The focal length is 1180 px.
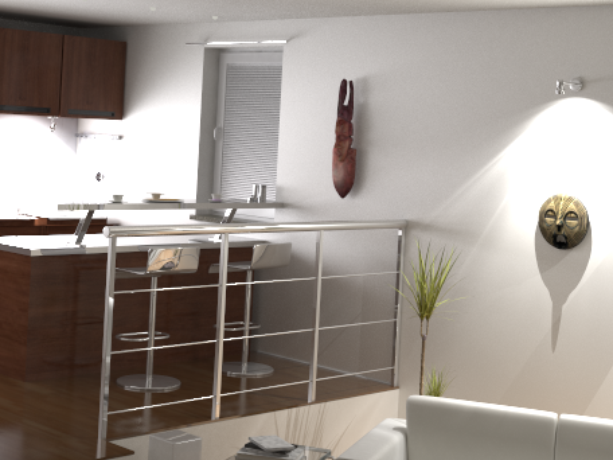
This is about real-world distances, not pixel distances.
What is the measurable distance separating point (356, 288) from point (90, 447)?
8.32ft

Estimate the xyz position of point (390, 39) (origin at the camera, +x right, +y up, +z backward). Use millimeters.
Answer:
(540, 1226, -7515)

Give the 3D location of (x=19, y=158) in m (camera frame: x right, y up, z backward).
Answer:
(-2.34, 0.59, -9.50)

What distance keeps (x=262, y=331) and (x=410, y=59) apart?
225 centimetres

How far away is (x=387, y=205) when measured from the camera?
7566 mm

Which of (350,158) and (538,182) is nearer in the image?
(538,182)

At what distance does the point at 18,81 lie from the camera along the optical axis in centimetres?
870

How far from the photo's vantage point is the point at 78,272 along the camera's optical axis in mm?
7224

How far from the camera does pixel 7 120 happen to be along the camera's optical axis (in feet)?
30.8

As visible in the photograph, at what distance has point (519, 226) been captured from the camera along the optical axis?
22.6ft

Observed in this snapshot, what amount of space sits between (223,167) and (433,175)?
6.82ft

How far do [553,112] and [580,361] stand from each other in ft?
4.57

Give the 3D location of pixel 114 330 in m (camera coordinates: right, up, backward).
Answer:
(-1.21, -0.63, -7.47)

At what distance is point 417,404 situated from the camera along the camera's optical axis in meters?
5.92

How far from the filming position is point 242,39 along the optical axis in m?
8.46

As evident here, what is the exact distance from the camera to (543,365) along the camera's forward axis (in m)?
6.81

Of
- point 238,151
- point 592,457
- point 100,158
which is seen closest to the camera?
point 592,457

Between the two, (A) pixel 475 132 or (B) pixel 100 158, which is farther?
(B) pixel 100 158

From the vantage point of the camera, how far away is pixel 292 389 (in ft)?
23.9

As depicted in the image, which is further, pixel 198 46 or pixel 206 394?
pixel 198 46

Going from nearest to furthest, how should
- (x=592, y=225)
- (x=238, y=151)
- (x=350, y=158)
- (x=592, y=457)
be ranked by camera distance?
(x=592, y=457) < (x=592, y=225) < (x=350, y=158) < (x=238, y=151)

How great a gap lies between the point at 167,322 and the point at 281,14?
218cm

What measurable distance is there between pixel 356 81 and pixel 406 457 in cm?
279
